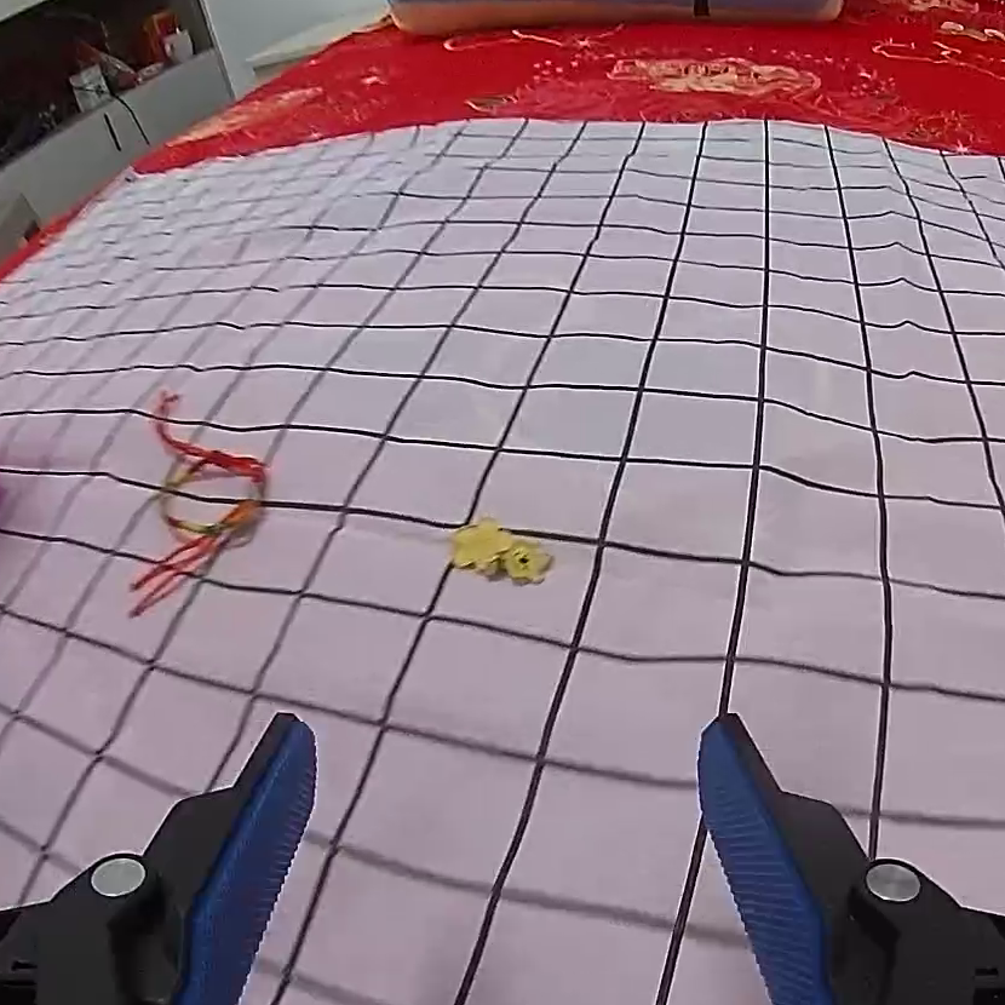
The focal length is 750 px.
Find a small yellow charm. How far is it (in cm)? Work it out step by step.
Position in the image: (486, 550)
Edge pixels: (453, 538), (549, 562)
Size in the image = sqrt((549 - 453)^2 + (562 - 538)^2) = 99 px
Actual size ≈ 3.4 cm
Distance from the camera = focal length * actual size / size in the image = 750 * 3.4 / 99 = 25.8 cm
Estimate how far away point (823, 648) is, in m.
0.20
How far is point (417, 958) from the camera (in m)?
0.17
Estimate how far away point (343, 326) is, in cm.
35.1
